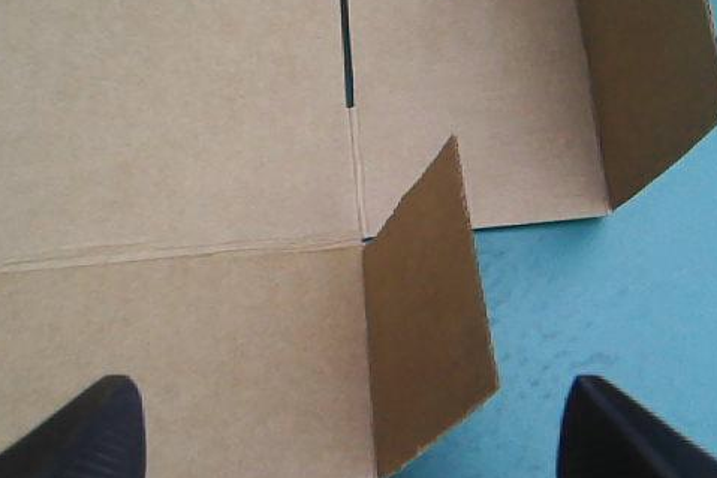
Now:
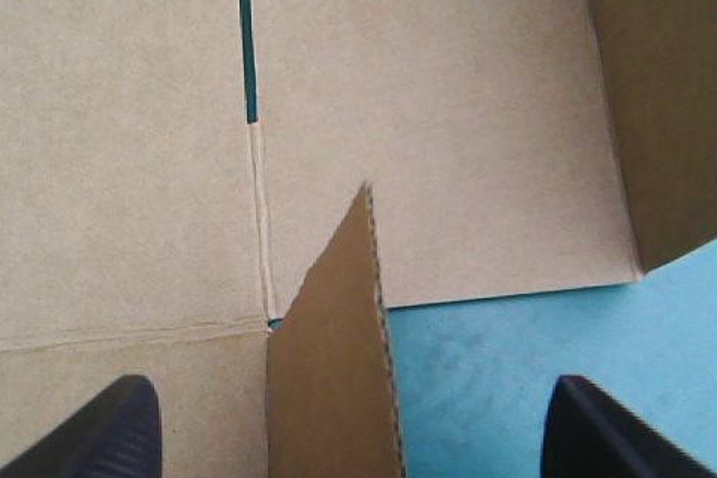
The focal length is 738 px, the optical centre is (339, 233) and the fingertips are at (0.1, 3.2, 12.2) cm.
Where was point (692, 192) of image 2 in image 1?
[641, 156]
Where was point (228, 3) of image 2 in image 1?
[333, 25]
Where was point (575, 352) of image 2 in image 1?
[566, 263]
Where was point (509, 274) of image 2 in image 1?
[524, 211]
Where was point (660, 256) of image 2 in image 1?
[622, 198]
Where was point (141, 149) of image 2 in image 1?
[273, 124]
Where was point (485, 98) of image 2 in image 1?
[511, 94]
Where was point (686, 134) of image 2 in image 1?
[638, 115]
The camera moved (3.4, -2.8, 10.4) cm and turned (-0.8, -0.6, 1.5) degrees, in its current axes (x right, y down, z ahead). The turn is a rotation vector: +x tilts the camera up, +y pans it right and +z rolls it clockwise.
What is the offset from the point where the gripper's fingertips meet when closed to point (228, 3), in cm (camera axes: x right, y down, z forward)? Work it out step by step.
In image 1: (333, 25)
Lens distortion: small
Without the rotation = (333, 25) rotated by (0.8, 0.6, -1.5) degrees = (335, 14)
Disparity in x = 335 - 228 = 107 px
Pixels from centre = 335 - 339 = -4 px
Depth = (focal length × move right - pixels from centre × move ahead) / disparity = (738 × 3.4 - (-4) × 10.4) / 107 = (2509.2 - (-41.6)) / 107 = 2550.8 / 107 = 23.8 cm
Right of the camera = (x - centre x) × depth / focal length = (228 - 339) × 23.8 / 738 = -3.6 cm
Down from the camera = (y - centre y) × depth / focal length = (3 - 233) × 23.8 / 738 = -7.4 cm
Offset = (right, down, depth) - fingertips = (-3.6, -7.4, 23.8) - (0.1, 3.2, 12.2) = (-3.7, -10.6, 11.6) cm
Between the fingers? no
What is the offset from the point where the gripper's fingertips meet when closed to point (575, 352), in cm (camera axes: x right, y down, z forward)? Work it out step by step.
In image 1: (566, 263)
Lens distortion: small
Without the rotation = (566, 263) rotated by (0.8, 0.6, -1.5) degrees = (575, 247)
Disparity in y = 247 - 352 = -105 px
Pixels from centre = 247 - 233 = 14 px
Depth = (focal length × move down - pixels from centre × move ahead) / disparity = (738 × (-2.8) - 14 × 10.4) / (-105) = (-2066.4 - 145.6) / (-105) = -2212 / (-105) = 21.1 cm
Right of the camera = (x - centre x) × depth / focal length = (575 - 339) × 21.1 / 738 = 6.7 cm
Down from the camera = (y - centre y) × depth / focal length = (352 - 233) × 21.1 / 738 = 3.4 cm
Offset = (right, down, depth) - fingertips = (6.7, 3.4, 21.1) - (0.1, 3.2, 12.2) = (6.6, 0.2, 8.9) cm
Between the fingers? no
